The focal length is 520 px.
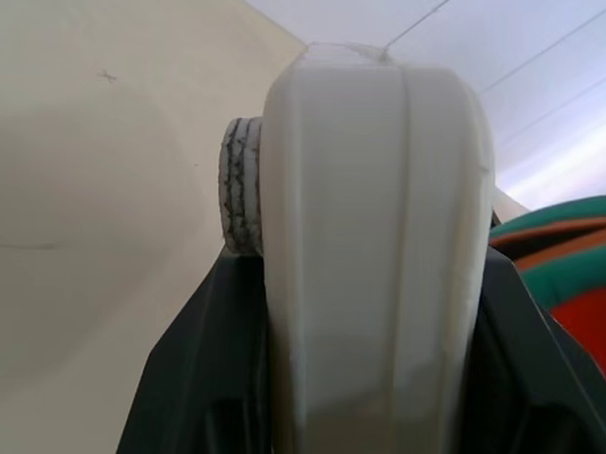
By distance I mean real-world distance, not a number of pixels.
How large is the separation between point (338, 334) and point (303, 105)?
28 mm

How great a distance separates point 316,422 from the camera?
0.221 feet

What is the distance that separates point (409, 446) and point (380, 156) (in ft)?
0.121

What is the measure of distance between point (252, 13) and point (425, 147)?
1.791 ft

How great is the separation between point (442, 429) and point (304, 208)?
0.033 m

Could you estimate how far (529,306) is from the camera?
0.066 meters

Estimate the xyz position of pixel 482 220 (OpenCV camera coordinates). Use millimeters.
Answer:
(21, -1, 62)

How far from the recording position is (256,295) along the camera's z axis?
69mm

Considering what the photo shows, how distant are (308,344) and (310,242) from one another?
0.041ft

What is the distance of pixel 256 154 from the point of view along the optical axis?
0.072 meters

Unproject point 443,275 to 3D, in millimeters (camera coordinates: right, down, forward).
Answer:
(17, 6, 62)

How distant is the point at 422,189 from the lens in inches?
2.40

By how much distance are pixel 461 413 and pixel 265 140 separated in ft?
0.139

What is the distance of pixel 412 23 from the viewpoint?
0.634 meters

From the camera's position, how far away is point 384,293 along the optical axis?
6.2 centimetres

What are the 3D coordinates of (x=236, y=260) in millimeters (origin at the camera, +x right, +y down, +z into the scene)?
(-10, 5, 75)

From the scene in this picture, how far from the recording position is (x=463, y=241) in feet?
0.201

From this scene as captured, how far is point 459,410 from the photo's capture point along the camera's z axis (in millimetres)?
66
